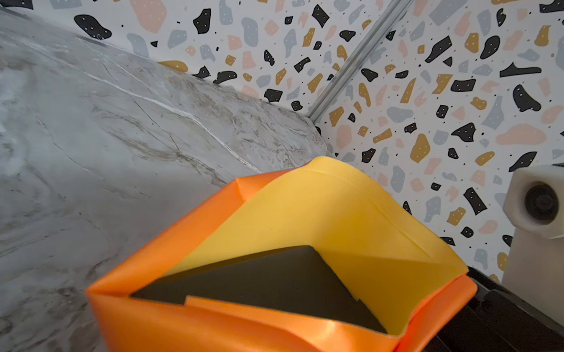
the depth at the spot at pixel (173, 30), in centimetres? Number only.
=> 52.3
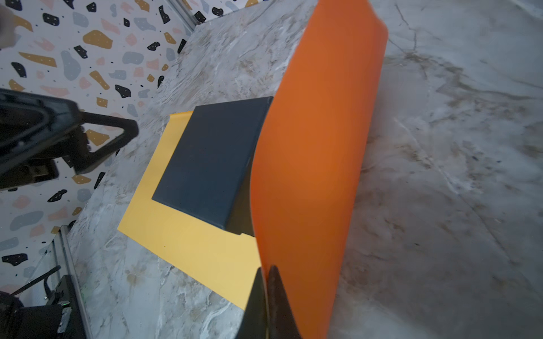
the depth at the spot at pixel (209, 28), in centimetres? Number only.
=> 57.6
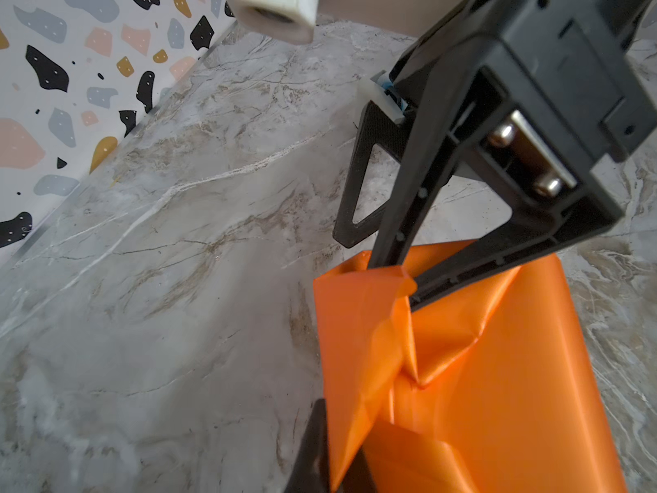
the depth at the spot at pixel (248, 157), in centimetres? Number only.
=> 34.5
